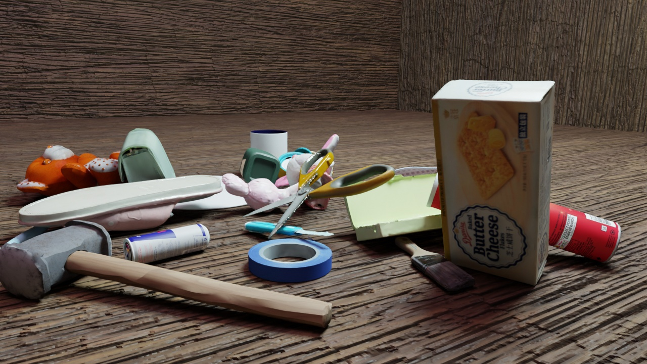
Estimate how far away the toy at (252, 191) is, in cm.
73.6
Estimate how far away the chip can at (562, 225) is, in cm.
57.0
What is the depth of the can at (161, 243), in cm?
54.5
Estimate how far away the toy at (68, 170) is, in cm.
81.4
